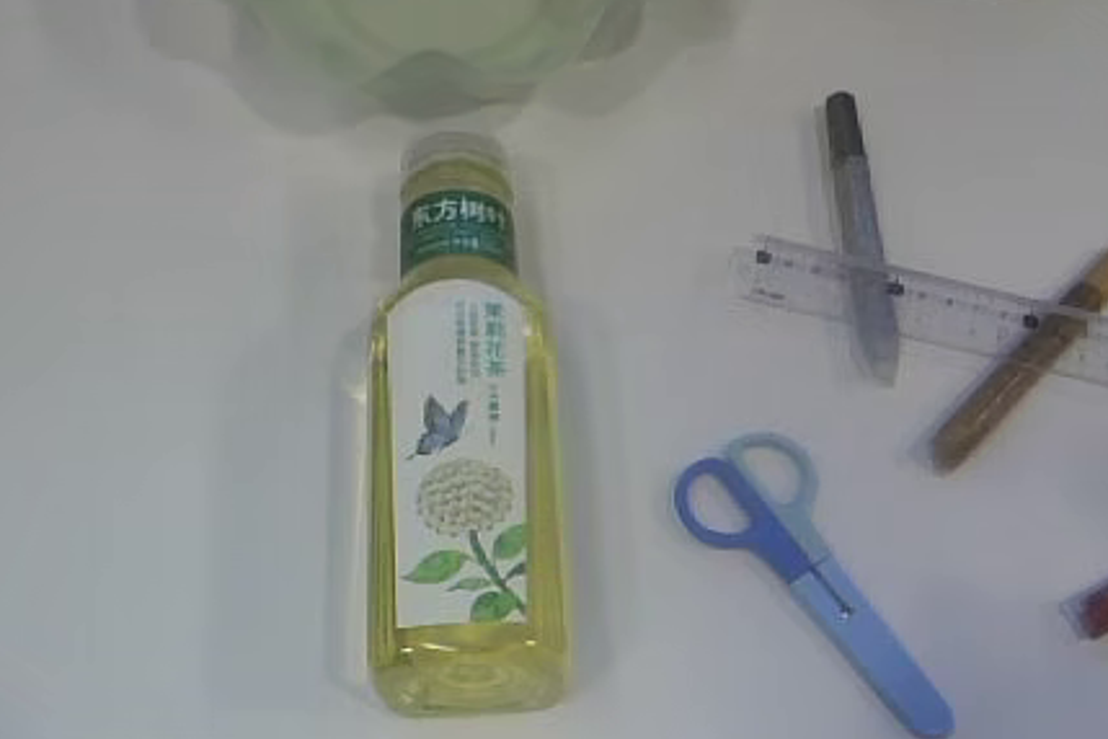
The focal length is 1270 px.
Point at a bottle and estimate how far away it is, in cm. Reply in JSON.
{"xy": [471, 456], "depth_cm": 38.2}
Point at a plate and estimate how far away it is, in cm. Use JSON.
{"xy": [432, 16], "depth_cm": 53.4}
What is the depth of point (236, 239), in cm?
48.7
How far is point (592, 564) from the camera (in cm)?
43.6
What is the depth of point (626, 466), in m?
0.452
